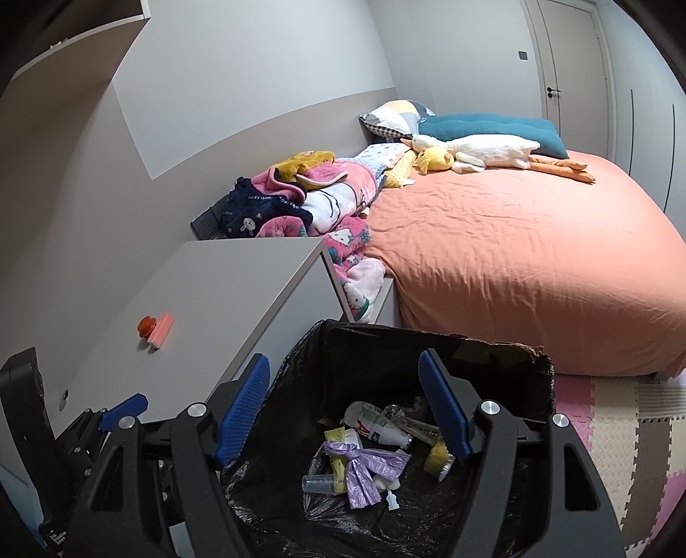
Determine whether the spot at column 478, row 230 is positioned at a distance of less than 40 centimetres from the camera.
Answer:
No
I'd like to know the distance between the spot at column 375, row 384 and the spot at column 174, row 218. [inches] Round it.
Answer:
27 inches
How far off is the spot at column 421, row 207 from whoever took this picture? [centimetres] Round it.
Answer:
101 centimetres
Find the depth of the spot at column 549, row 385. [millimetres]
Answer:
225 millimetres
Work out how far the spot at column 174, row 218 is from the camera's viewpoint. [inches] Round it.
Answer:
25 inches
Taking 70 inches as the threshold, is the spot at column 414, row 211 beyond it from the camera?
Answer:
No
